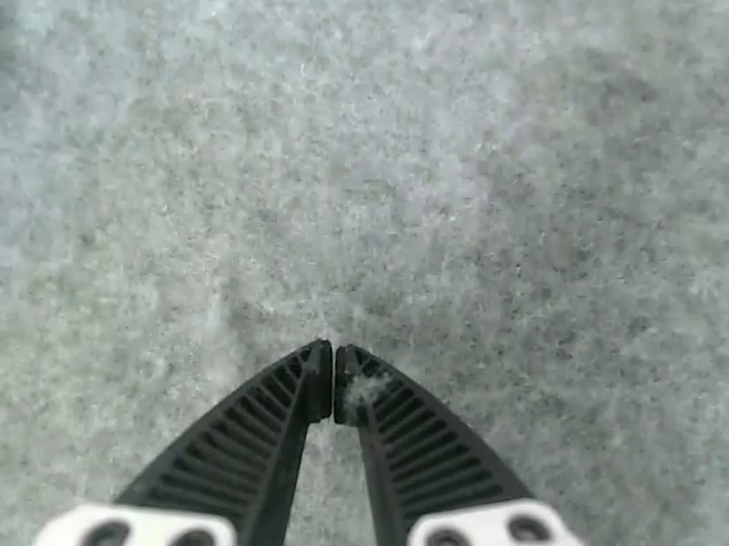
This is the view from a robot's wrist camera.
camera range gap pixel <295, 102> over pixel <301, 355>: 27 mm.
lens-to-pixel <252, 71> distance: 150 mm.
pixel <367, 309> range from camera: 138 mm.
pixel <325, 213> distance to camera: 143 mm.
camera range to pixel <26, 148>: 148 mm.
pixel <665, 286> camera distance: 136 mm.
